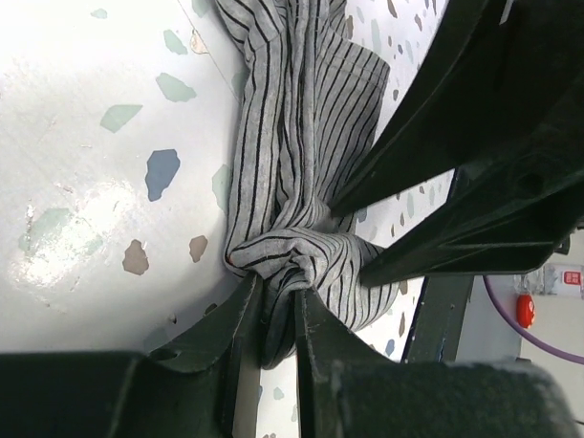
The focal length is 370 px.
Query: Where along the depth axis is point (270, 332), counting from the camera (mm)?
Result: roughly 141 mm
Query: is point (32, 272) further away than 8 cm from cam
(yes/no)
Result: yes
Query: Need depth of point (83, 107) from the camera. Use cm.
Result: roughly 10.7 cm
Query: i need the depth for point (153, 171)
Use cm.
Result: roughly 12.4 cm
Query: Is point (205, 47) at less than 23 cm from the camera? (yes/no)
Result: yes
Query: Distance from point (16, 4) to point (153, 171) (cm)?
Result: roughly 5.4 cm
